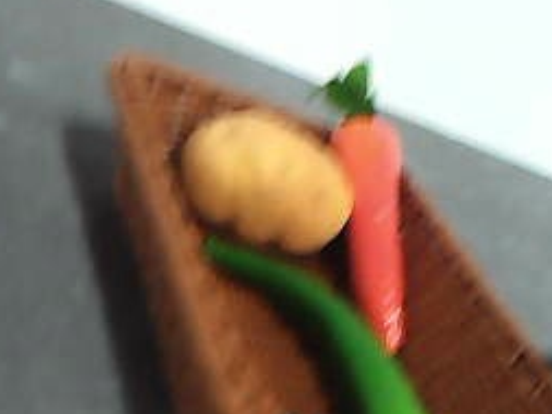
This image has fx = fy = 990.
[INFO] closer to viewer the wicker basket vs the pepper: The wicker basket
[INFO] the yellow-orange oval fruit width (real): 0.09 meters
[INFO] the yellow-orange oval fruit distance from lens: 0.49 meters
